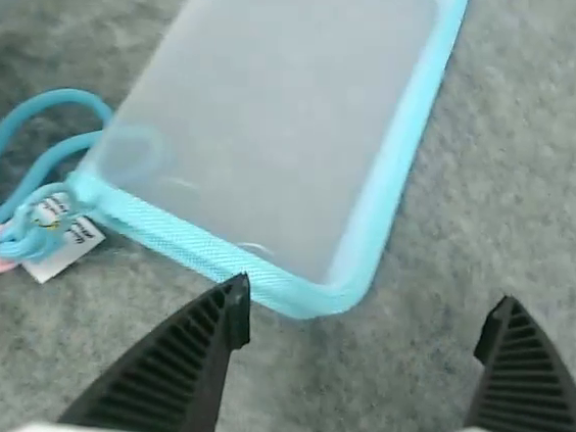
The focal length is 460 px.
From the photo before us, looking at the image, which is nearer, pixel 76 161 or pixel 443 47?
pixel 76 161

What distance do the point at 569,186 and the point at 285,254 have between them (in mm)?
168

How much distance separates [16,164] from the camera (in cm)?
19.2

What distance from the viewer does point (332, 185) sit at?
22.4 centimetres

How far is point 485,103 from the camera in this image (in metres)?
0.256

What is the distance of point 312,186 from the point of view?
0.725 feet

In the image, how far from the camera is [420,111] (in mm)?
241

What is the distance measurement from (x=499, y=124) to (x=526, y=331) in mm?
183

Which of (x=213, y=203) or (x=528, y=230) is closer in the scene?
(x=213, y=203)

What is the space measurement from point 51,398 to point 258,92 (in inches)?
6.23

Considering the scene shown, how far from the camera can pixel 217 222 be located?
0.207 m

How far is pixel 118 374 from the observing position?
88 mm

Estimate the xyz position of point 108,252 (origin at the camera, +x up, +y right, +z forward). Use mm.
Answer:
(-15, -75, 193)

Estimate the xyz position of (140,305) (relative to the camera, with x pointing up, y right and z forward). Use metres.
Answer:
(-0.037, -0.061, 0.191)

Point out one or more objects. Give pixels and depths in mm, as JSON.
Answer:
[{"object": "white label", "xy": [61, 249], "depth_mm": 189}]

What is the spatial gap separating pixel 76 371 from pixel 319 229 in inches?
4.62

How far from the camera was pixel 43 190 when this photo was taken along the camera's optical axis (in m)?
0.174
